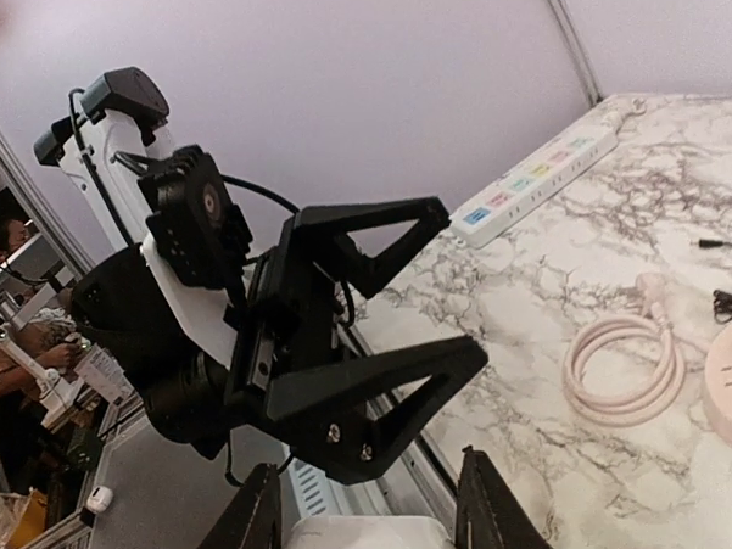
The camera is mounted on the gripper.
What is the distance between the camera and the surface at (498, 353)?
approx. 38.5cm

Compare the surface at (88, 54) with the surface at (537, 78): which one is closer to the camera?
the surface at (88, 54)

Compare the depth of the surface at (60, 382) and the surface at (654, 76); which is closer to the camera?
the surface at (654, 76)

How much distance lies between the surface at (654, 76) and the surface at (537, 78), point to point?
approx. 24.6cm

